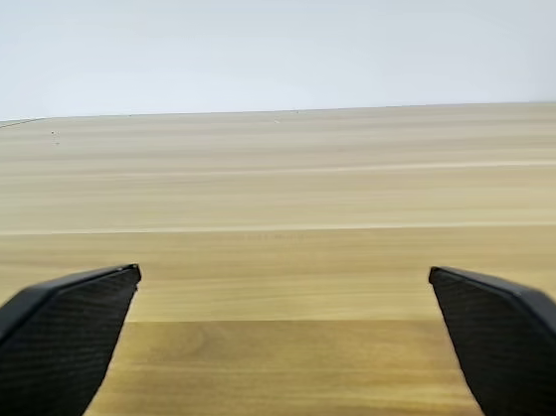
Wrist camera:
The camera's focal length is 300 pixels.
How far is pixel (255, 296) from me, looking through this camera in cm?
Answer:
15.4 centimeters
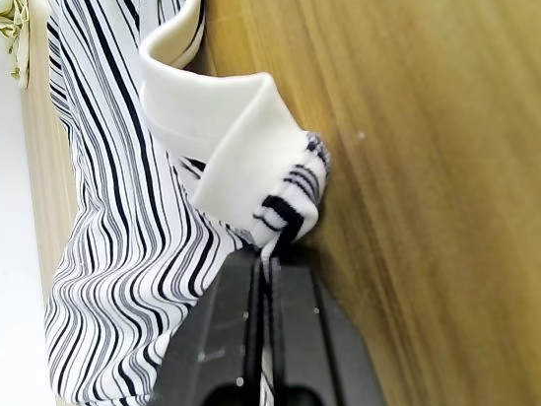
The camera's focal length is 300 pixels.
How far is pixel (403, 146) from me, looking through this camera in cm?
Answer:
7.0 centimeters
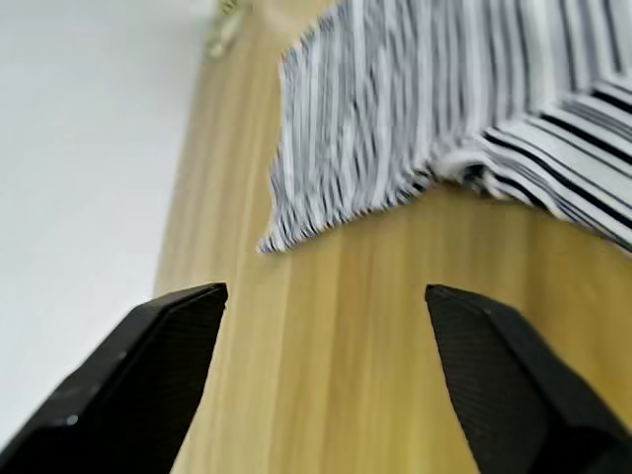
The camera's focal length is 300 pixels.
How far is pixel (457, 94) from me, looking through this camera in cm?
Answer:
18.0 centimeters
